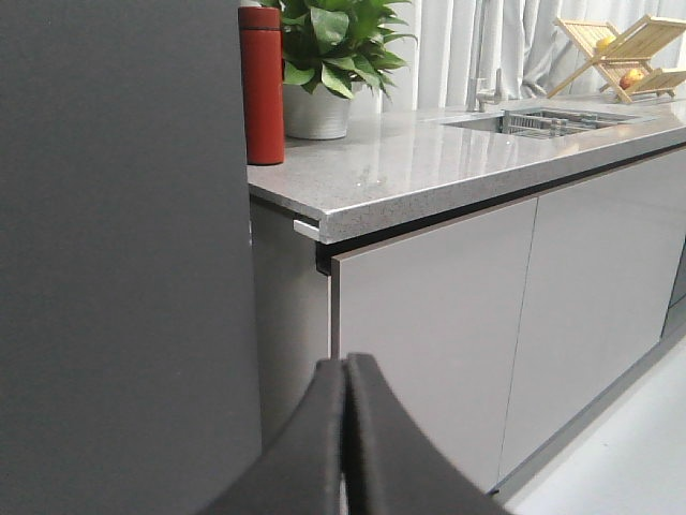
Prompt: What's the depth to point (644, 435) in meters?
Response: 1.63 meters.

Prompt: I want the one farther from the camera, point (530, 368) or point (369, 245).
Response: Point (530, 368).

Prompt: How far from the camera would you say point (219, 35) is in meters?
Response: 0.47 meters.

